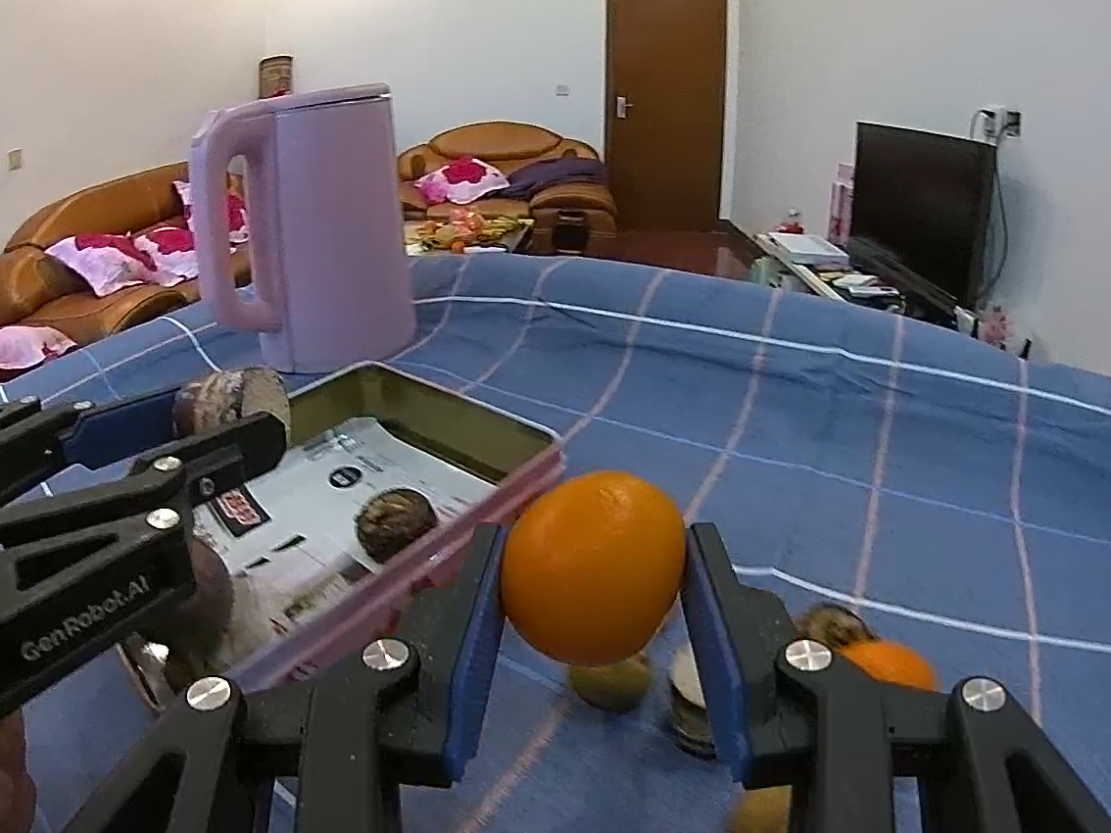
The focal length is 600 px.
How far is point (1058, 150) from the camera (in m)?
1.049
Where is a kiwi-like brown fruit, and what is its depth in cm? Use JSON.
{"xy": [612, 688], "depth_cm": 18.1}
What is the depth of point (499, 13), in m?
3.629
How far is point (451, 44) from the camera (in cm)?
370.1
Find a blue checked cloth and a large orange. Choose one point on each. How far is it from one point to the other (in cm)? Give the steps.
Blue checked cloth: pixel (1064, 533), depth ≈ 25.1 cm
Large orange: pixel (596, 556), depth ≈ 10.3 cm
Difference across the image ≈ 27.0 cm
Depth difference = 25.1 − 10.3 = 14.8 cm
Distance = √(difference across the image² + depth difference²) = √(27.0² + 14.8²) = 30.8 cm
